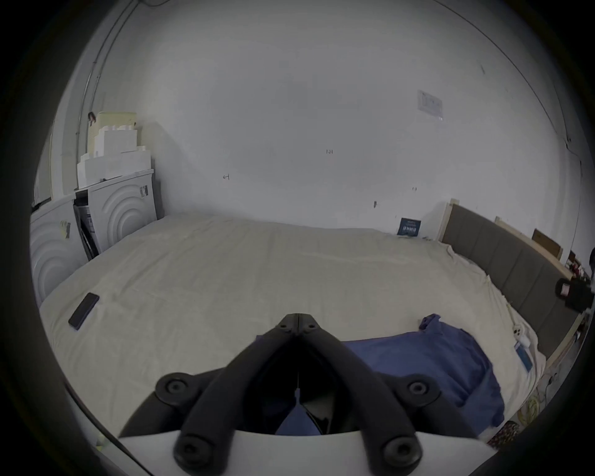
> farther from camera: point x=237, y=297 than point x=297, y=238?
No
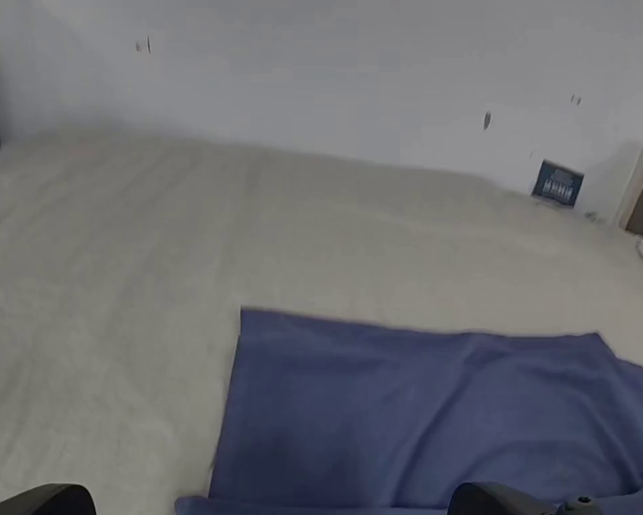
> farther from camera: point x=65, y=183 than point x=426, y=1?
No
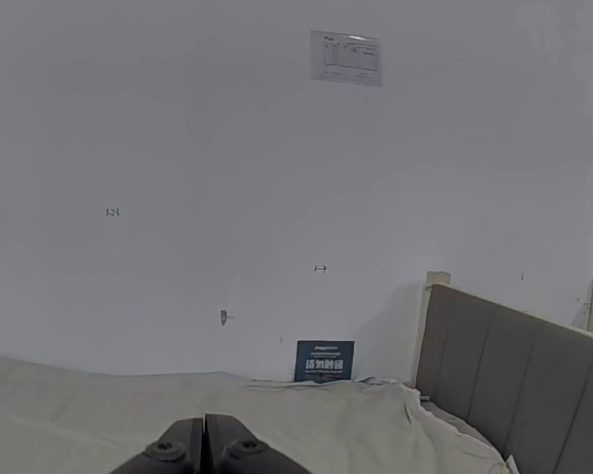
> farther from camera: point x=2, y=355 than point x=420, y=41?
No
